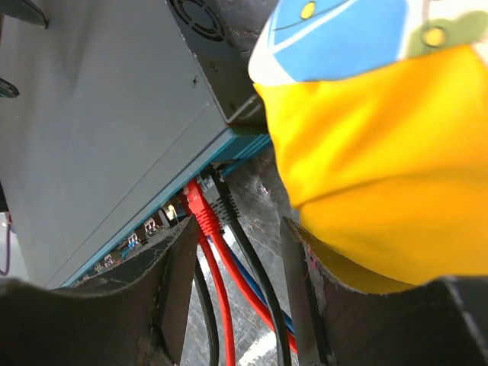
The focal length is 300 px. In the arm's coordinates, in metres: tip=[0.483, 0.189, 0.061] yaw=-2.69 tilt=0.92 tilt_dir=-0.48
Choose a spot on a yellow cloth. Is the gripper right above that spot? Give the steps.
Yellow cloth: at (382, 149)
Spot straight below the gripper: (285, 206)
Error right in the image ≈ 0.067 m
Error up in the image ≈ 0.041 m
Image right, in the arm's axes = (cos(yaw), sin(yaw)) = (cos(-2.69), sin(-2.69)) = (-0.900, -0.436)
Image up, in the arm's axes = (-sin(yaw), cos(yaw)) = (0.436, -0.900)
Move = error right * image right + error up * image up = 0.067 * (-0.900, -0.436) + 0.041 * (0.436, -0.900) = (-0.042, -0.066) m
New position = tip + move = (0.483, 0.189) + (-0.042, -0.066) = (0.441, 0.123) m
Distance to move = sqrt((-0.042)^2 + (-0.066)^2) = 0.078 m
Lined up (within 0.02 m)? 0.078 >= 0.02, so no
